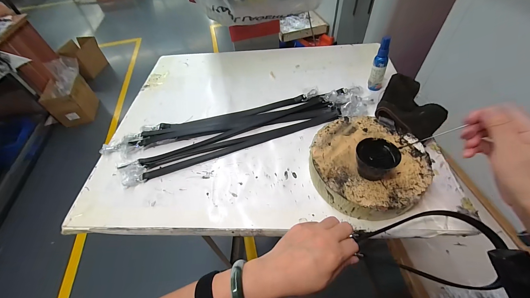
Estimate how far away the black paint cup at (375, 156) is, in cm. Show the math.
Edge pixels: (356, 158), (401, 158)
Real size ≈ 7.6 cm
Size in pixels = 401 - 356 = 45 px
Focal length ≈ 220 px
Depth = focal length × real size / size in pixels = 220 × 7.6 / 45 = 37.2 cm
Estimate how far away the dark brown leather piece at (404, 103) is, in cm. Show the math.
Edge pixels: (385, 89), (441, 125)
Real size ≈ 13.7 cm
Size in pixels = √((441 - 385)² + (125 - 89)²) = 67 px
Depth = focal length × real size / size in pixels = 220 × 13.7 / 67 = 45.0 cm
